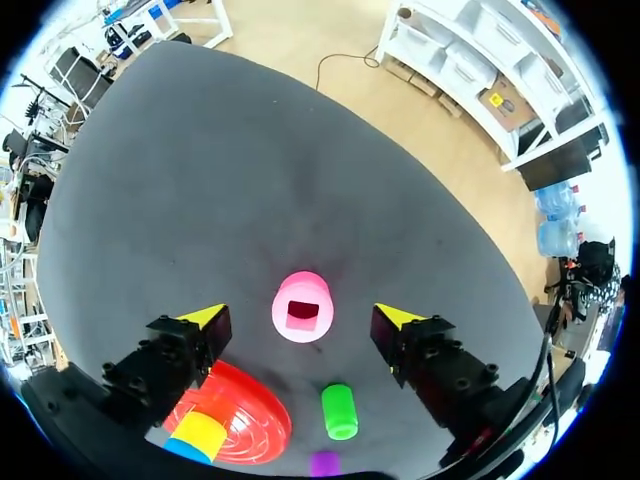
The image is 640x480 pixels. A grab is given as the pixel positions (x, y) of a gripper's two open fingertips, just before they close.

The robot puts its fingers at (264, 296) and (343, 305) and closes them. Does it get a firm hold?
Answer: Yes

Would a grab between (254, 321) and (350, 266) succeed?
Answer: Yes

